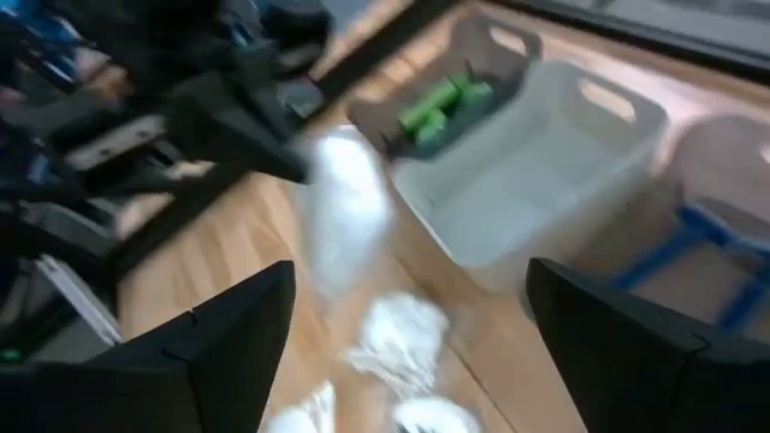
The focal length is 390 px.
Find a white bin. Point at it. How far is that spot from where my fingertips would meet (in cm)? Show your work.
Where the fingertips would meet: at (421, 281), depth ≈ 10.9 cm
White bin: at (520, 191), depth ≈ 39.3 cm
Forward = object depth − fingertip depth = 39.3 − 10.9 = 28.4 cm
Right of the fingertips ≈ 12.7 cm
Down from the fingertips ≈ -4.1 cm
Distance = √(forward² + right² + down²) = √(28.4² + 12.7² + (-4.1)²) = 31.4 cm
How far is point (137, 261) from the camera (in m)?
0.625
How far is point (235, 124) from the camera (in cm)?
21.0
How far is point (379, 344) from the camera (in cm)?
35.0
